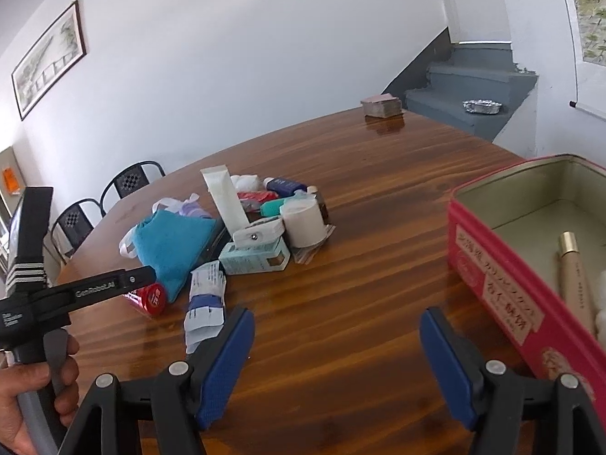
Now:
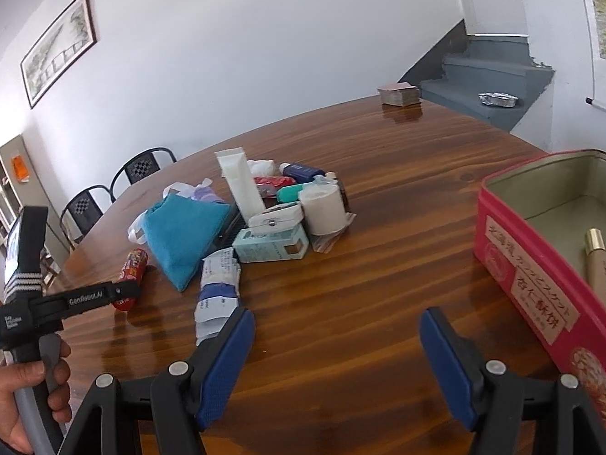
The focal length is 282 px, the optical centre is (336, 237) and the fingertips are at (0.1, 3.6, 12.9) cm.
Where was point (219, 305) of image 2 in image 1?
[206, 315]
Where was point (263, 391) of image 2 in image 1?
[249, 394]
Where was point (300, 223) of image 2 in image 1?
[281, 236]
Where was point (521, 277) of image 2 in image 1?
[490, 282]
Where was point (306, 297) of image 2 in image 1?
[289, 306]
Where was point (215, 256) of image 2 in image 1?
[203, 269]
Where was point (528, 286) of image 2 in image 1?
[496, 290]
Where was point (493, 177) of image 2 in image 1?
[464, 187]
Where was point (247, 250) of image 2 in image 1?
[232, 262]
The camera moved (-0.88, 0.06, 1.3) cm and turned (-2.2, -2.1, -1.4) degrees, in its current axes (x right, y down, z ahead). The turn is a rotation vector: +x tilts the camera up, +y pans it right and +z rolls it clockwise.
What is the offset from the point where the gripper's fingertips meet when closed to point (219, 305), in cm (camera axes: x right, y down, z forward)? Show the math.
In image 1: (206, 315)
Lens distortion: too large to triangulate
Estimated depth: about 18.3 cm
Right of the camera: about -8.2 cm
Down from the camera: about 4.8 cm
Offset = (right, down, depth) - fingertips = (-8.2, 4.8, 18.3) - (0.1, 3.6, 12.9) = (-8.3, 1.2, 5.4) cm
Between the fingers? no
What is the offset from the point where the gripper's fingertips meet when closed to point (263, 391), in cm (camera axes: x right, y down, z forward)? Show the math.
In image 1: (249, 394)
Lens distortion: too large to triangulate
Estimated depth: about 15.5 cm
Right of the camera: about -4.6 cm
Down from the camera: about 9.7 cm
Offset = (right, down, depth) - fingertips = (-4.6, 9.7, 15.5) - (0.1, 3.6, 12.9) = (-4.7, 6.1, 2.6) cm
Between the fingers? no
